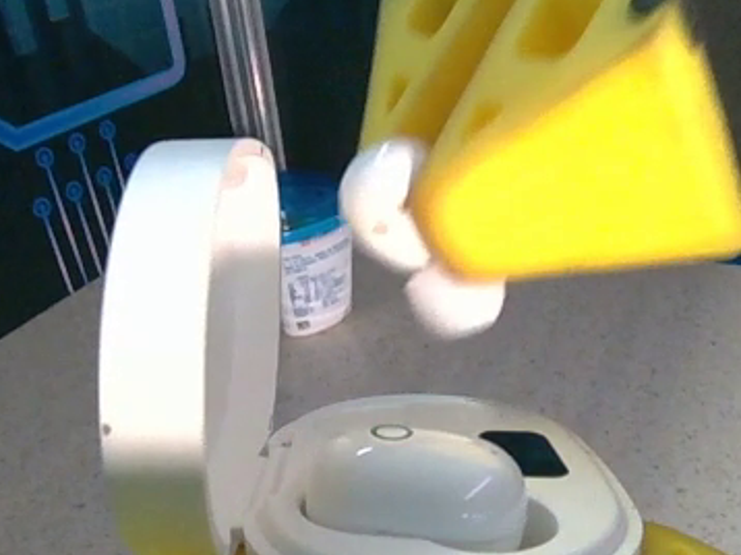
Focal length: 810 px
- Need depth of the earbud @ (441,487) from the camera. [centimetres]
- Approximately 7.2 centimetres.
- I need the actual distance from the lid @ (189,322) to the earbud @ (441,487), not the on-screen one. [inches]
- Approximately 1.1 inches.
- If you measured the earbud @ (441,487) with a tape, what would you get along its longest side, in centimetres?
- Approximately 2.0 centimetres.
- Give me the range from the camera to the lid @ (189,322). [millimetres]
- Approximately 59 millimetres.
